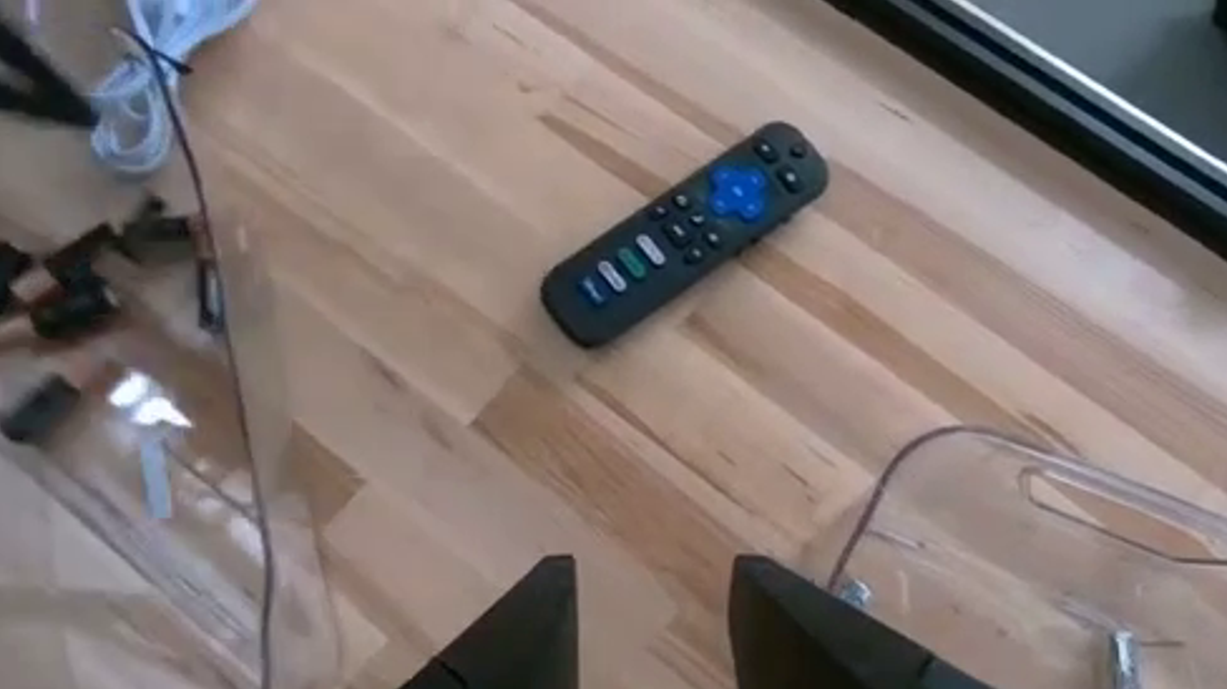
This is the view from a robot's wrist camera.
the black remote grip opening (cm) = 3.8
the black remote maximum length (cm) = 14.0
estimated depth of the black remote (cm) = 35.2
